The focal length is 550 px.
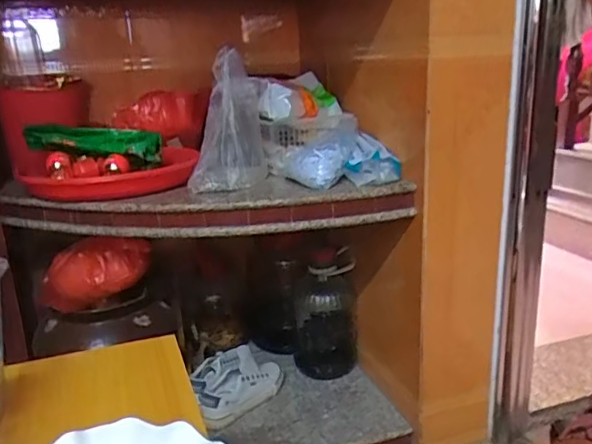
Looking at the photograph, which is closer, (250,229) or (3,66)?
(250,229)

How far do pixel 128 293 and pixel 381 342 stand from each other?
0.597 meters

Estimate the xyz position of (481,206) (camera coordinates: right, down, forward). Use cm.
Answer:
(35.3, -3.0, 105.8)

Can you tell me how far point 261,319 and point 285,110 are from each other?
2.044 feet

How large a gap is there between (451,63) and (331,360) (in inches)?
30.16

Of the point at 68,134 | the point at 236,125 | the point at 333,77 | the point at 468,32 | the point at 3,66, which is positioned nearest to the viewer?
the point at 468,32

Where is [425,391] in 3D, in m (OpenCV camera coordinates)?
(0.263, 0.344, 1.123)

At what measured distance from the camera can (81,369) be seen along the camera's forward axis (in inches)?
24.73

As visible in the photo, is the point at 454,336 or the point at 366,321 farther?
the point at 366,321

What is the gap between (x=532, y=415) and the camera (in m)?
1.251

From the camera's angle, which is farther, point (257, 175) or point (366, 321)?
point (366, 321)

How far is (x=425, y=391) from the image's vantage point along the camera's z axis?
1122 mm

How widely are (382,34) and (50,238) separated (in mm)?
759

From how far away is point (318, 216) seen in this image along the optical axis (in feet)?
3.265

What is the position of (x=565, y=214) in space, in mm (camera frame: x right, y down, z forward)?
(989, -29, 2036)

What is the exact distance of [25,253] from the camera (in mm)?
1189

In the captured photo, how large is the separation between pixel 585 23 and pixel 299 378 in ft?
5.905

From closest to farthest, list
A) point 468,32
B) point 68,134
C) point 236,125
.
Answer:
point 468,32 < point 236,125 < point 68,134

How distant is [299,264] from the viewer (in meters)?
1.357

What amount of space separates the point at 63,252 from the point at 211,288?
16.41 inches

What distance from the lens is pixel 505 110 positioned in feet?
3.293

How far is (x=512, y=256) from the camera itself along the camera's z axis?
1105 mm

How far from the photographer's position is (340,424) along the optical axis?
3.941 ft
